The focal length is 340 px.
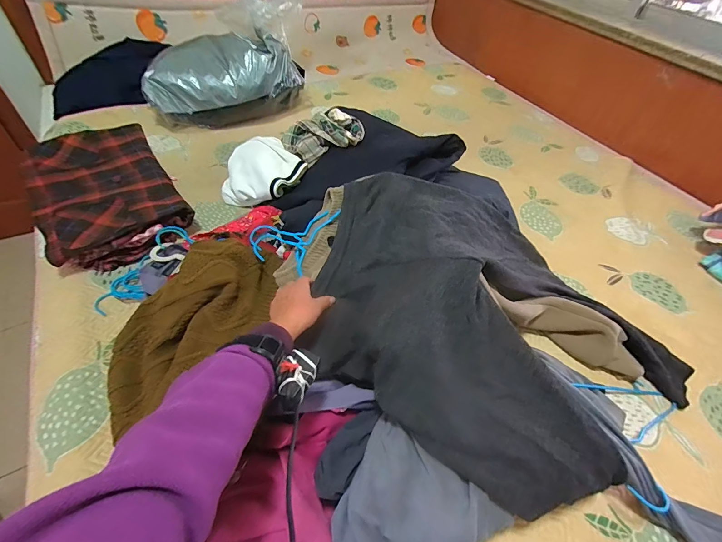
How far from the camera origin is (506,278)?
24.80 inches

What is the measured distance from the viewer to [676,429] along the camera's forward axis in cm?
66.4

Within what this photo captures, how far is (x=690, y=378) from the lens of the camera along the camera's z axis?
0.750 meters

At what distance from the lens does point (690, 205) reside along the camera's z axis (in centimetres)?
114.7

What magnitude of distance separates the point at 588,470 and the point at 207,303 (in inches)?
25.48

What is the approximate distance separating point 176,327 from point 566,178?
4.231 ft

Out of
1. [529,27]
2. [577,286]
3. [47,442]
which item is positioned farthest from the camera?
[529,27]

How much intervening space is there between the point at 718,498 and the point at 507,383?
46.9cm

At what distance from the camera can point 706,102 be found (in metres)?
1.183

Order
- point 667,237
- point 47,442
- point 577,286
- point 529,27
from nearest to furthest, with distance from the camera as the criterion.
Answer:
point 47,442 < point 577,286 < point 667,237 < point 529,27

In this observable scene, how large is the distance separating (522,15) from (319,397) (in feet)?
6.467

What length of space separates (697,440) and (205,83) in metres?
1.585

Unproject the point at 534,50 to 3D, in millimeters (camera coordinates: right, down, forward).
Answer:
(826, -1051, 1644)

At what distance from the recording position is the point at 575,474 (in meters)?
0.492

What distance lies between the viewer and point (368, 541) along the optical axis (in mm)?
429

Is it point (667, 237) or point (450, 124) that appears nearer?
point (667, 237)

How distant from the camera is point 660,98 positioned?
128.1 centimetres

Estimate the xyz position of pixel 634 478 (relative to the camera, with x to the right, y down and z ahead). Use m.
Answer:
(0.402, 0.305, 0.508)

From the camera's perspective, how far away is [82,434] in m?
0.552

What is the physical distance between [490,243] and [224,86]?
1.039 metres

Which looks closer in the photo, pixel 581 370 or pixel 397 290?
pixel 397 290

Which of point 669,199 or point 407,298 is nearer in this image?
point 407,298

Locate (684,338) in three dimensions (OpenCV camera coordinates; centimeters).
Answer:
(77.0, 16.1, 82.0)
